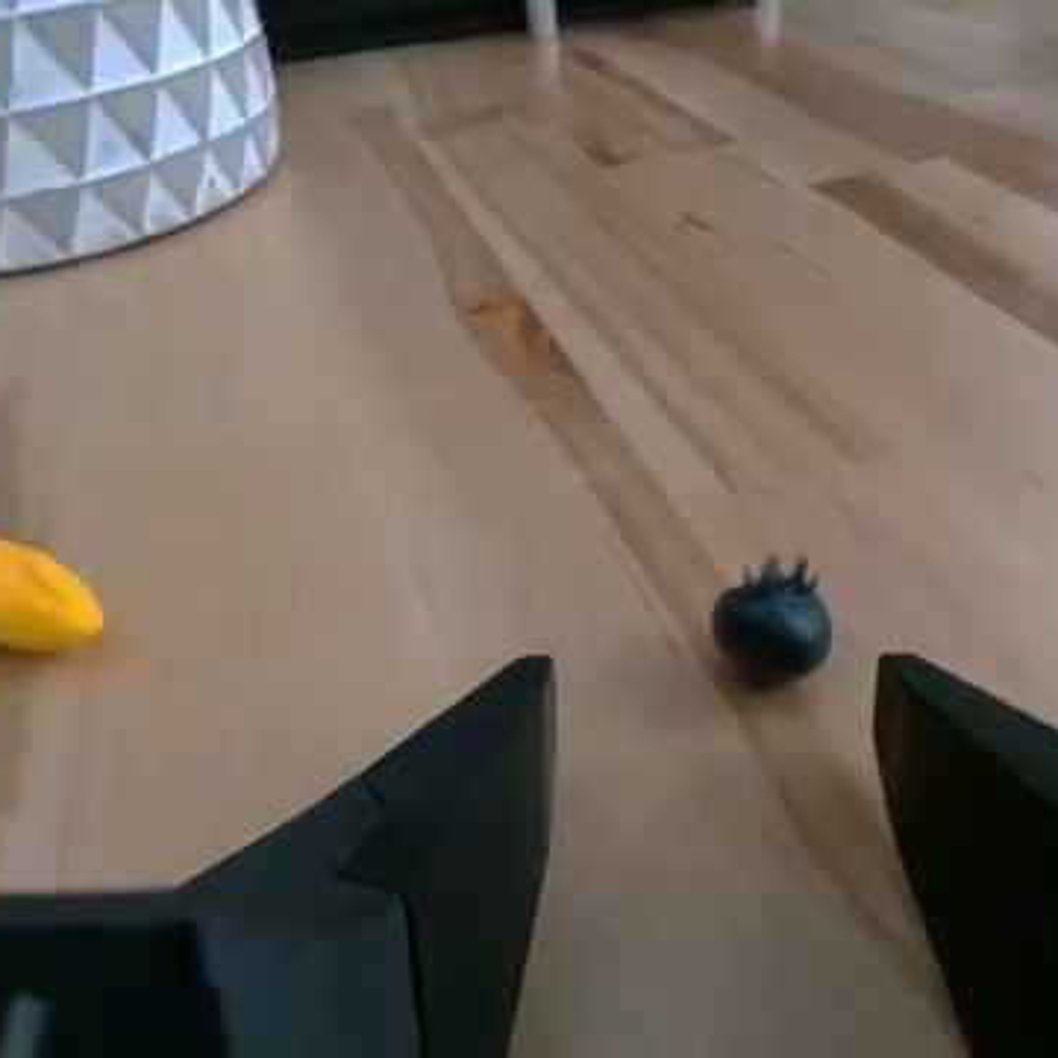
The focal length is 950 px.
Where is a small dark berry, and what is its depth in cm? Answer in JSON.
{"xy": [768, 630], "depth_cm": 11.4}
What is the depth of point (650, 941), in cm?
9.3
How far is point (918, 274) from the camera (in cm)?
20.9
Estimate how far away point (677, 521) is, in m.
0.146
